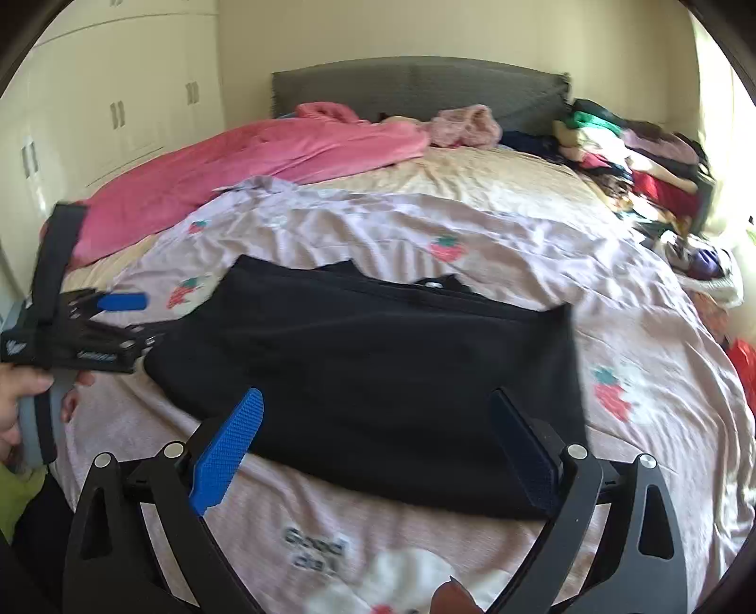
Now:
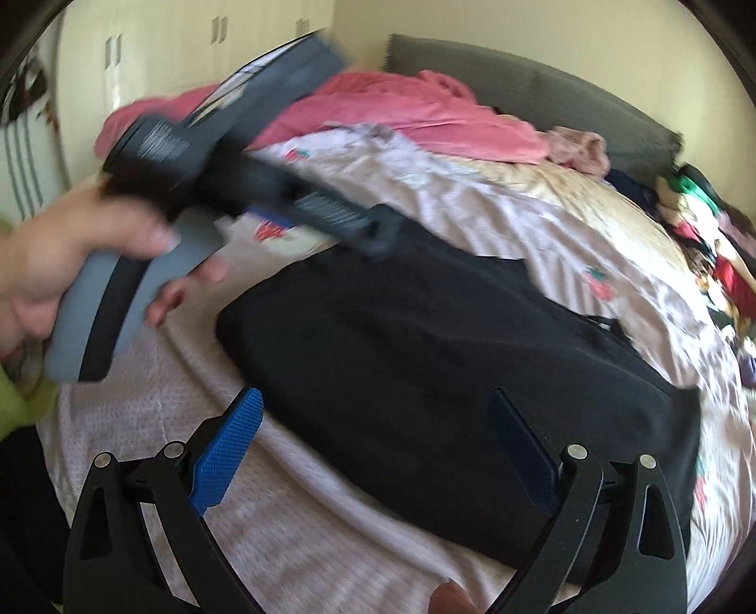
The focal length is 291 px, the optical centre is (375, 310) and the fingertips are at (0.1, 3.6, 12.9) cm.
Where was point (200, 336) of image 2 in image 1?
[139, 376]
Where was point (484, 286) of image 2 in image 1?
[304, 291]
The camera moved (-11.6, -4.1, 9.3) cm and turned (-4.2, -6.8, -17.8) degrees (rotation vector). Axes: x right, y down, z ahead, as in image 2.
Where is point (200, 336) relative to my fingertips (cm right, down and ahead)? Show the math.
Same point in image 1: (139, 376)
Lens distortion: too large to triangulate
Depth by eye ~ 18.0 cm
Right of the camera ~ -12.5 cm
Down from the camera ~ 1.8 cm
Offset = (right, down, depth) - fingertips = (-12.5, 1.8, 18.0) - (0.1, 3.6, 12.9) = (-12.6, -1.8, 5.1) cm
Between the fingers? no
